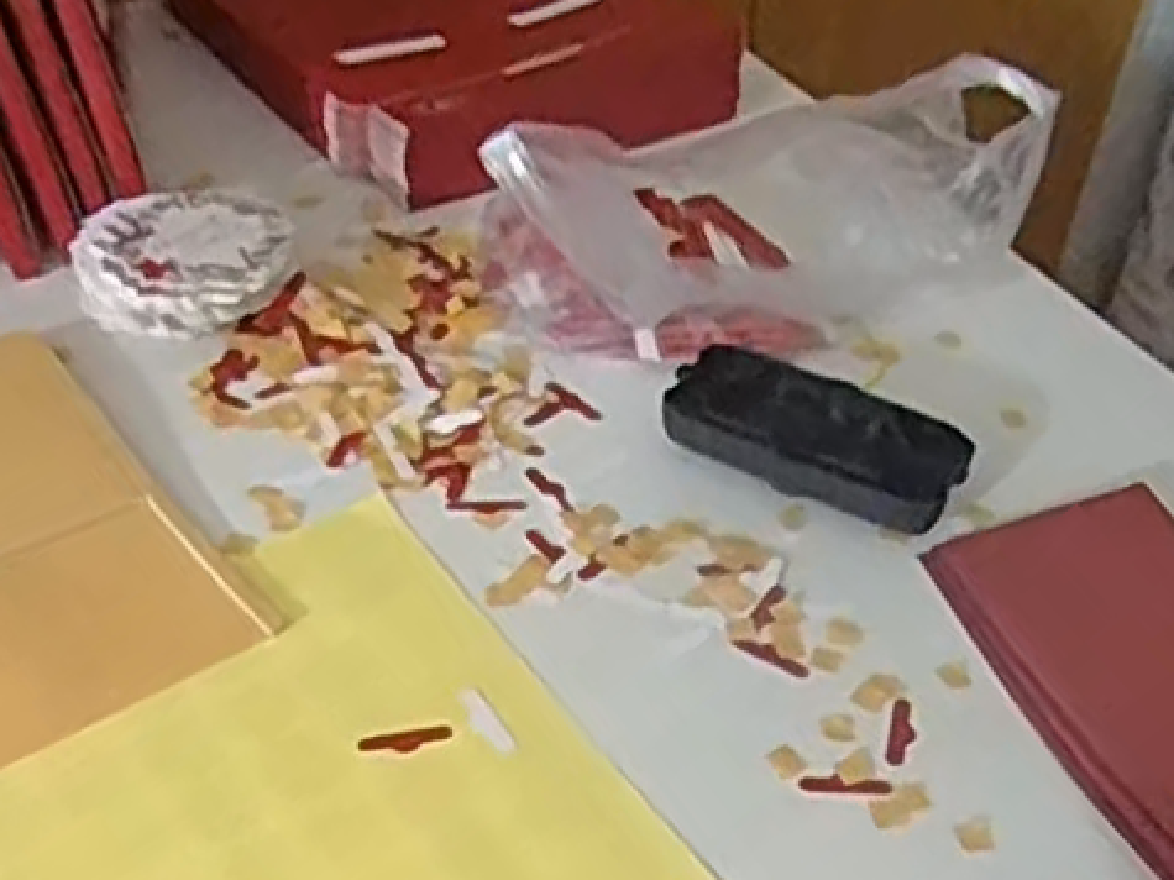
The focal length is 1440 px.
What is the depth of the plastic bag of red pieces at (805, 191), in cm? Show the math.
Edges: (488, 259), (1042, 176)
Physical size ≈ 23.0 cm
Apparent size = √((1042 - 488)² + (259 - 176)²) = 560 px
Distance = focal length × physical size / apparent size = 1440 × 23.0 / 560 = 59.1 cm
